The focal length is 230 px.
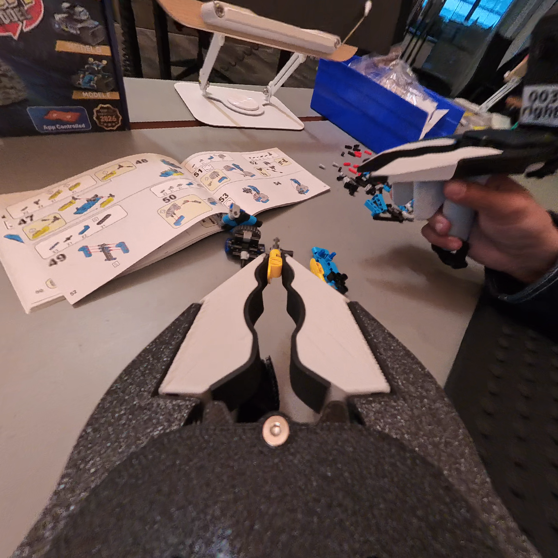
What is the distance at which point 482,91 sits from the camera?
237.3 cm

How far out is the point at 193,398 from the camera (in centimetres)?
6.2

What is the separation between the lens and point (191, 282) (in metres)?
0.212

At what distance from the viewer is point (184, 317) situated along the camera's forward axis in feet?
0.286

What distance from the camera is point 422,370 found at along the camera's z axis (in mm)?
69

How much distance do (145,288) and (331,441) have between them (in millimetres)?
195

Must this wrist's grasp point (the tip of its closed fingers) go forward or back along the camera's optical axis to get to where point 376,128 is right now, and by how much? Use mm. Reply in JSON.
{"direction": "forward", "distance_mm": 332}

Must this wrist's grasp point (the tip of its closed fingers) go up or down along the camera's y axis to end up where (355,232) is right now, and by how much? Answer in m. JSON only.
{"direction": "up", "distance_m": 0.050}

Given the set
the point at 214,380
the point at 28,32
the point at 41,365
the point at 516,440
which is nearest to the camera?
the point at 214,380

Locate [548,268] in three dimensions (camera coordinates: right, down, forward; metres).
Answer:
(0.276, -0.011, 0.240)

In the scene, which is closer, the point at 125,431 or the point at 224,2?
the point at 125,431

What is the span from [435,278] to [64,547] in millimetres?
365

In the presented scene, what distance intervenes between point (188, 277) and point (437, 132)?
26.93 inches

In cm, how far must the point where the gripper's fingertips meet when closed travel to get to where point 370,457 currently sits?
11.8

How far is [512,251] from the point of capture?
0.242 m

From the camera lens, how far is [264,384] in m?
0.176

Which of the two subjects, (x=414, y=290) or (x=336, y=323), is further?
(x=414, y=290)

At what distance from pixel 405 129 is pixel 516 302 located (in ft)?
1.183

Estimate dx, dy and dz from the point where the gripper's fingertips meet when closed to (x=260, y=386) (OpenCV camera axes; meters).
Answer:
(-0.014, 0.095, 0.022)

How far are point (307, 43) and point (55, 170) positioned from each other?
14.89 inches

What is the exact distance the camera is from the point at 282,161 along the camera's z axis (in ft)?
1.254

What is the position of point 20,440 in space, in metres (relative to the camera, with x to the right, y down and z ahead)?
(-0.141, 0.088, 0.128)

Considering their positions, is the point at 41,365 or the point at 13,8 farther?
the point at 13,8

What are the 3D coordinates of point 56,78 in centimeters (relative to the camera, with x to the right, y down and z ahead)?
(-23.1, -20.9, 24.4)

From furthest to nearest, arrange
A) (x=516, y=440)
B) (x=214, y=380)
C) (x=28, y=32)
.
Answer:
(x=28, y=32), (x=516, y=440), (x=214, y=380)

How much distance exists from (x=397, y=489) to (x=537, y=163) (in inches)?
10.89

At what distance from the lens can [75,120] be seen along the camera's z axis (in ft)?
0.920
